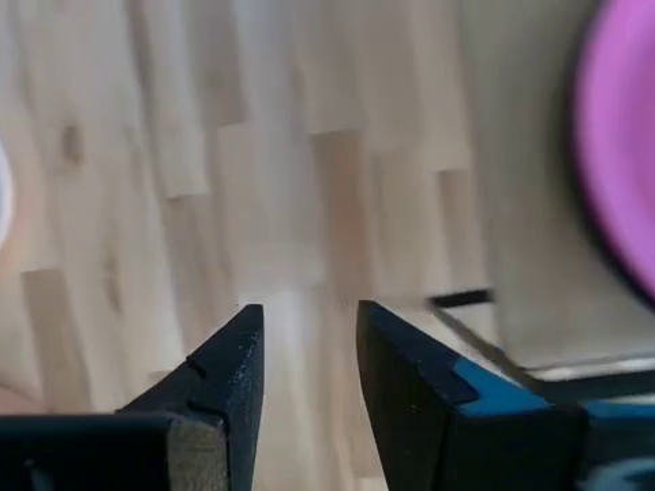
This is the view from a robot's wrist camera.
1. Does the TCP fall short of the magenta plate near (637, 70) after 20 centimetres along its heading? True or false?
False.
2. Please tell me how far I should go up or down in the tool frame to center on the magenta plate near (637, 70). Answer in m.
up: 0.060
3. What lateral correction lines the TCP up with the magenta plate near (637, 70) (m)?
right: 0.139
